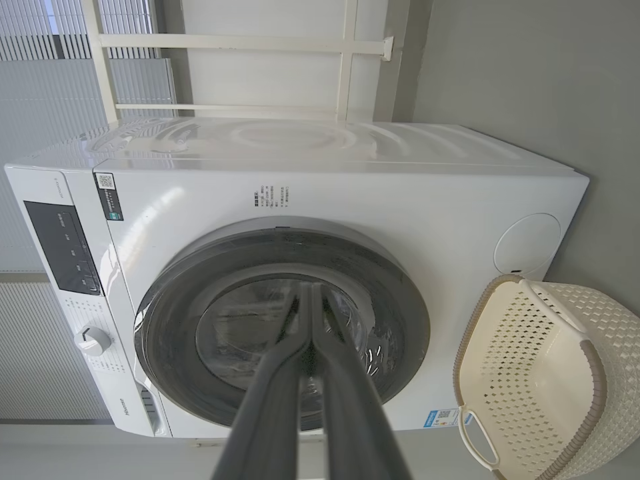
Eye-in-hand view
please estimate depth for the spot at pixel column 187, row 389 Roughly 54.8 cm.
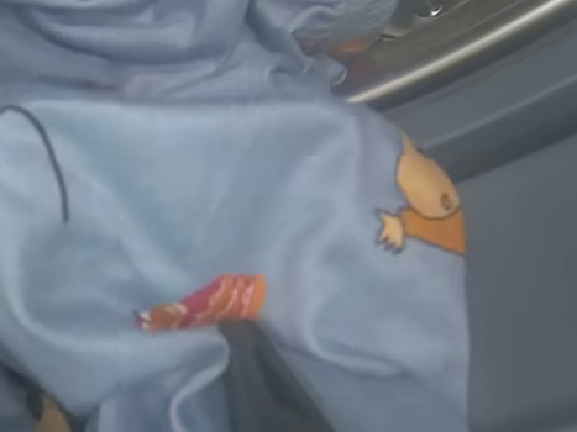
please estimate depth for the spot at pixel column 544, row 349 Roughly 10.9 cm.
